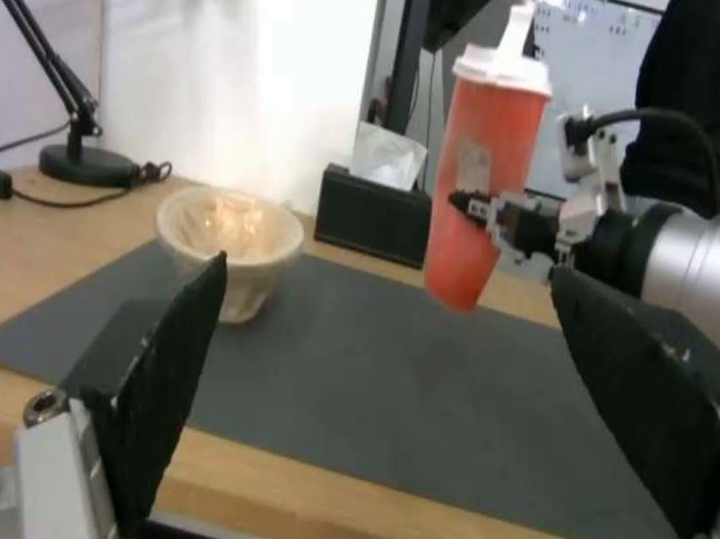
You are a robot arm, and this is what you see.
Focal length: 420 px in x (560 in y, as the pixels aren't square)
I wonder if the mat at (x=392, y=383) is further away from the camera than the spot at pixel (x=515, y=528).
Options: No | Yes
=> Yes
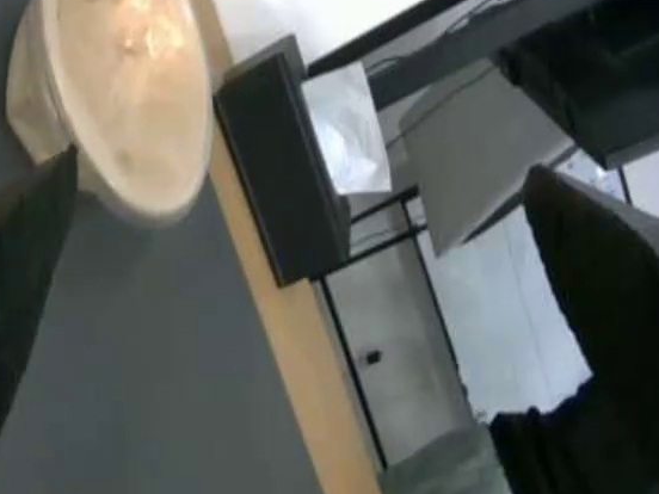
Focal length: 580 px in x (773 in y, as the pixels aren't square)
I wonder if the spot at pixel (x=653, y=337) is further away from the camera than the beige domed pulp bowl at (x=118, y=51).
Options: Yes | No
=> No
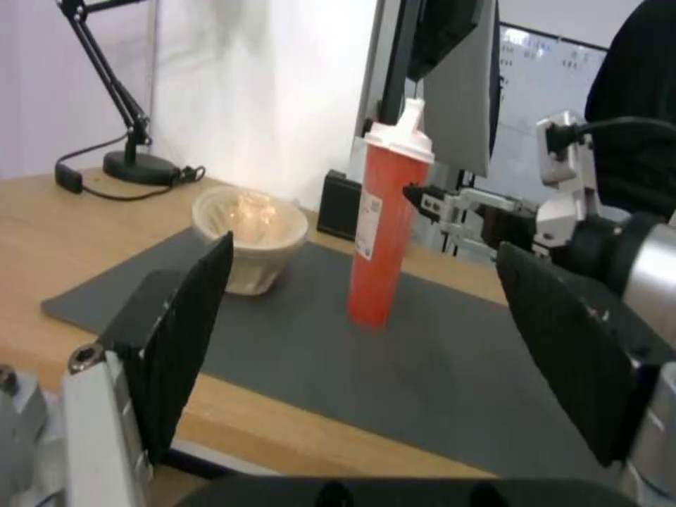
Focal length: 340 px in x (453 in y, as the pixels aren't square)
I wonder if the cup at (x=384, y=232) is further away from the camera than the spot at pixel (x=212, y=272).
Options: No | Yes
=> Yes
